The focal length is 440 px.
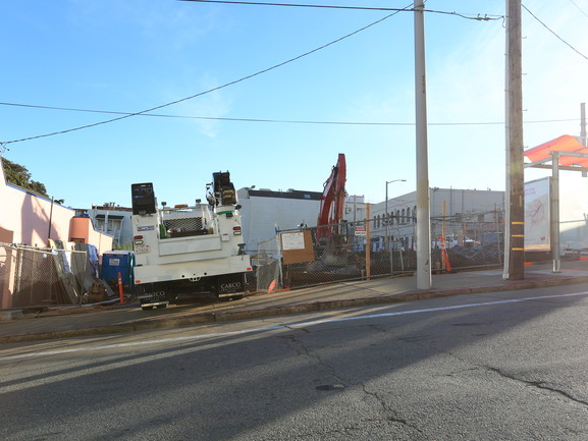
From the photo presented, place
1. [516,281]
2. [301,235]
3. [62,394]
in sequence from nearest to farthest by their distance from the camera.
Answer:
[62,394] → [516,281] → [301,235]

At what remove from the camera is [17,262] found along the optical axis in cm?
1226

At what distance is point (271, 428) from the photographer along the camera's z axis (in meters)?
3.31

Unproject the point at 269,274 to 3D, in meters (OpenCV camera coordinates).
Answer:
(-0.76, 1.69, 13.62)

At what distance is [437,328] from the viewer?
21.1ft

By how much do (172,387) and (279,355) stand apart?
4.71ft

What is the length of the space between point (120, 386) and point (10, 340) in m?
5.50

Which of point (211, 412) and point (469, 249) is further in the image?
point (469, 249)

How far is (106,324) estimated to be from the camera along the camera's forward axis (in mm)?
9115

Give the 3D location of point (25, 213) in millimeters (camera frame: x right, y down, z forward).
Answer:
(-8865, -233, 14352)

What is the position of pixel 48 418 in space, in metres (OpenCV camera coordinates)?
(-2.16, 1.74, 3.82)

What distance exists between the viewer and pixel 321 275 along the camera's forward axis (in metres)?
14.2

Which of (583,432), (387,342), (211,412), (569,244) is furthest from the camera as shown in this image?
(569,244)

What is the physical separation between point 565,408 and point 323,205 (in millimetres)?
16715

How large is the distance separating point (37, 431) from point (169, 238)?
6.88 meters

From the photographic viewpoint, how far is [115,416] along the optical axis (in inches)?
148

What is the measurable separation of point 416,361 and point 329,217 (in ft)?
48.6

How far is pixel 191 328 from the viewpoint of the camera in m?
8.35

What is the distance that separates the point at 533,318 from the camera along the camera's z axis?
262 inches

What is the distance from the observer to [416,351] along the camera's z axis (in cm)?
519

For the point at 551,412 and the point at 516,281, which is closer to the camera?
the point at 551,412

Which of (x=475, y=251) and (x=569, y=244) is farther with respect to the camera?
(x=569, y=244)

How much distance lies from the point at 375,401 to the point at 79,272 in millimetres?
15672
